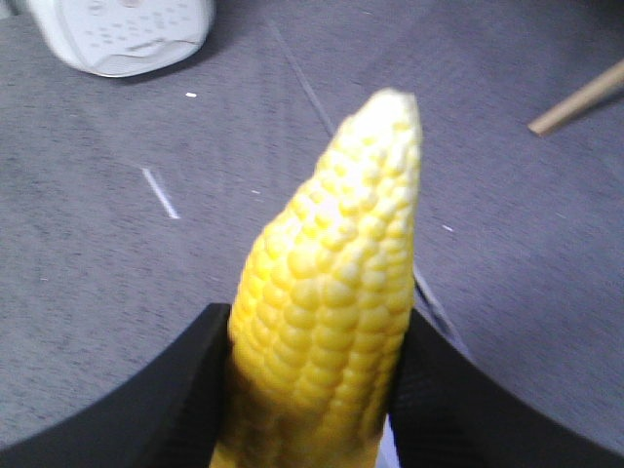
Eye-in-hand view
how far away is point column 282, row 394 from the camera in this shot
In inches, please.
3.7 inches
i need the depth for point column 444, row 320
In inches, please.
16.8 inches
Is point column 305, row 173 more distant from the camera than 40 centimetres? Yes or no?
yes
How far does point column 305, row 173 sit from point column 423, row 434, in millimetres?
440 millimetres
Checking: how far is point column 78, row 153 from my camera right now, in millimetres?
542 millimetres
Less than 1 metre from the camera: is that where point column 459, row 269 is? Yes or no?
yes
